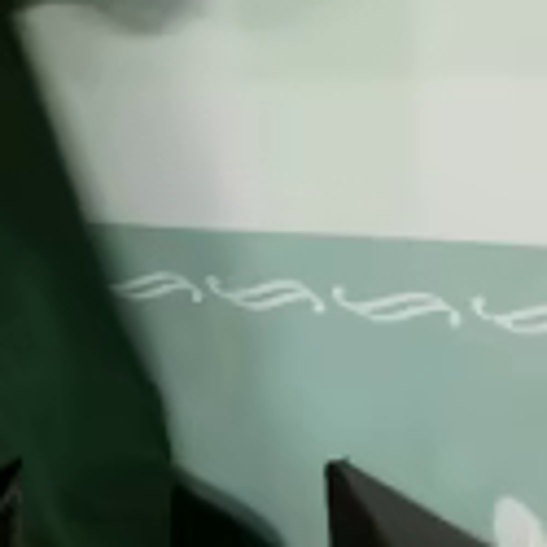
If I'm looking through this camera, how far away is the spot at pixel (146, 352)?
30.9 centimeters.
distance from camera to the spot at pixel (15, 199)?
27.8 centimeters.
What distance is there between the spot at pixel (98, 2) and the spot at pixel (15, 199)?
6.1 centimeters.
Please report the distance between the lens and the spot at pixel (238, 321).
29.1 centimeters.
